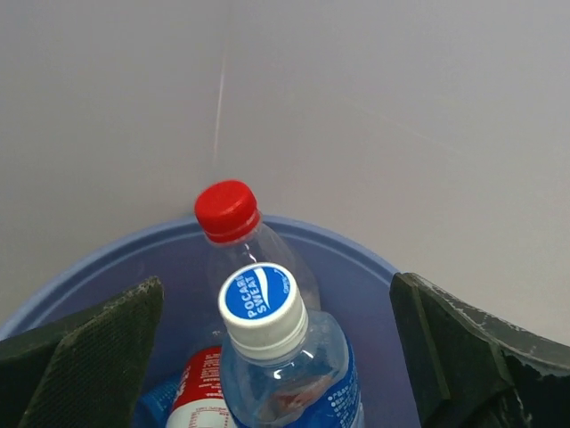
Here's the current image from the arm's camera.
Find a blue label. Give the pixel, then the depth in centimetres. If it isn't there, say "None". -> 337,403, 16.6 centimetres
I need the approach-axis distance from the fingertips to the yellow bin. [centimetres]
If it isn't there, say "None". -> None
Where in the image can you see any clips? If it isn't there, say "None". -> None
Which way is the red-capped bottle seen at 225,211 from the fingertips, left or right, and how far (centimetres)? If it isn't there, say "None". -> left: 3.0
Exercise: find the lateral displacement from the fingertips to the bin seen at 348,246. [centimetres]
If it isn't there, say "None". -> right: 3.7
